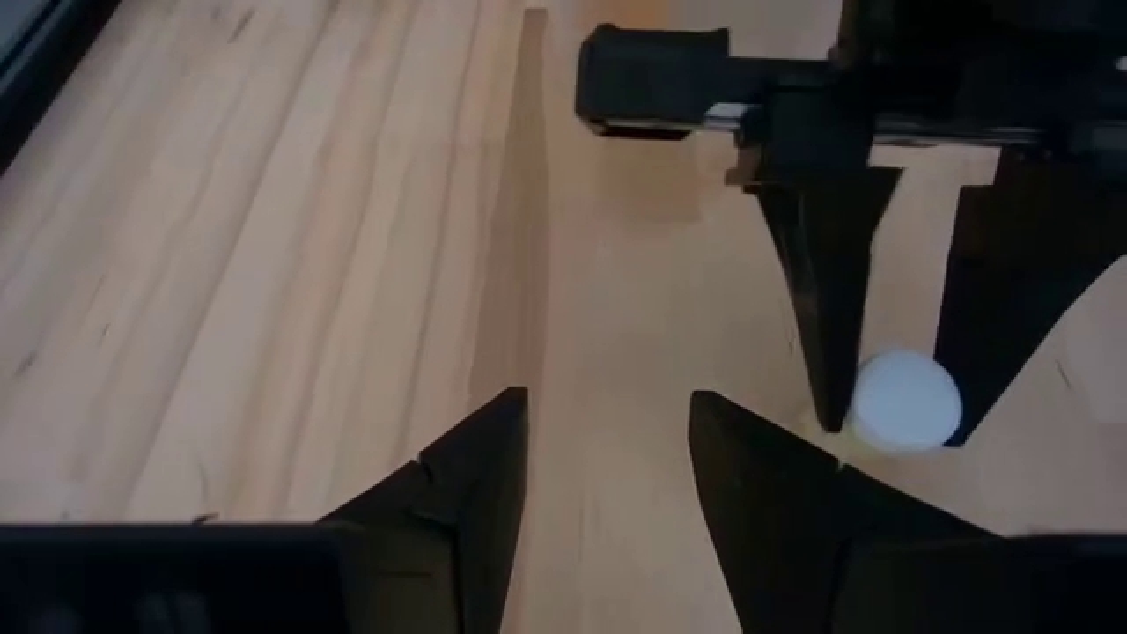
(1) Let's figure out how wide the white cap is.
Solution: 1.1 inches
